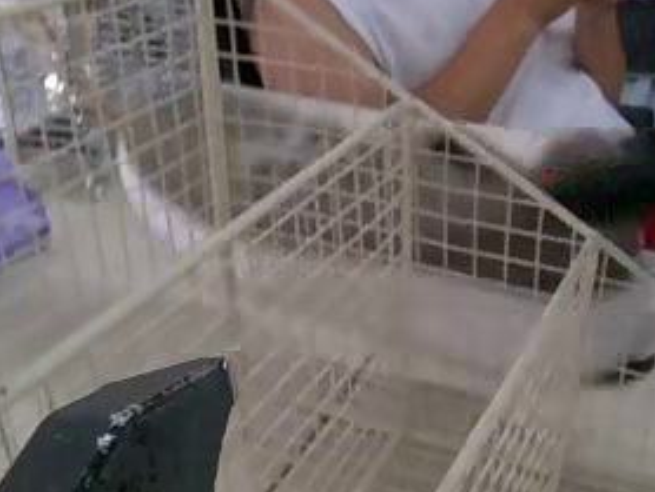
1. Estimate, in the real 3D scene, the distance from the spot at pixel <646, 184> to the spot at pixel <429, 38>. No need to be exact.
Close to 28 inches.
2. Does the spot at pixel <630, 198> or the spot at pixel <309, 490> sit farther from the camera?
Looks like the spot at pixel <309, 490>.
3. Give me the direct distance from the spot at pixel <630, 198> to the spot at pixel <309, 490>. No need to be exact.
I get 7 inches.
